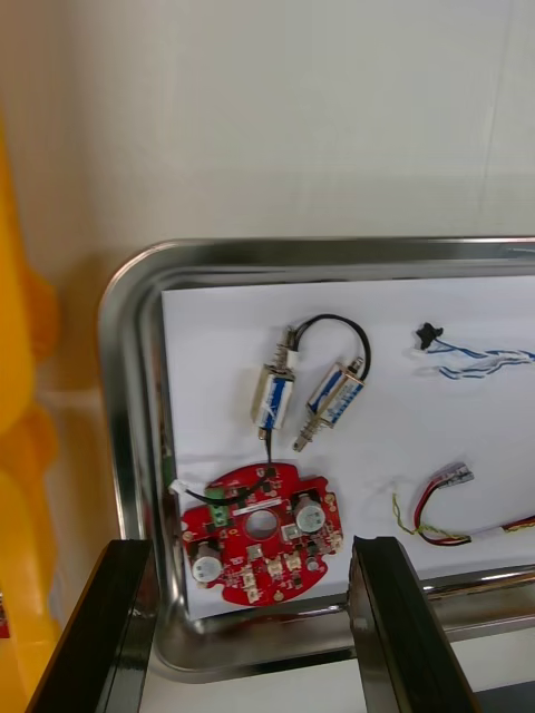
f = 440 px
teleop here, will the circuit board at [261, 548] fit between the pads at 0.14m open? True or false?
True

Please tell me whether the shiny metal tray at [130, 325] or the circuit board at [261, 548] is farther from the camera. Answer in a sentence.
The circuit board is more distant.

